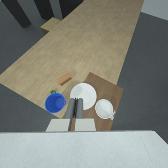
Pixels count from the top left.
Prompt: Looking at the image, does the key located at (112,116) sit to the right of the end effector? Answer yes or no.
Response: Yes.

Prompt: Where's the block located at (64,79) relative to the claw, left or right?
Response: The answer is left.

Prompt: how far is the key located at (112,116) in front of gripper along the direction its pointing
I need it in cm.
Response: Roughly 13.6 cm.

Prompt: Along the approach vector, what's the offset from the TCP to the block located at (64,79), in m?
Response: 0.248 m.

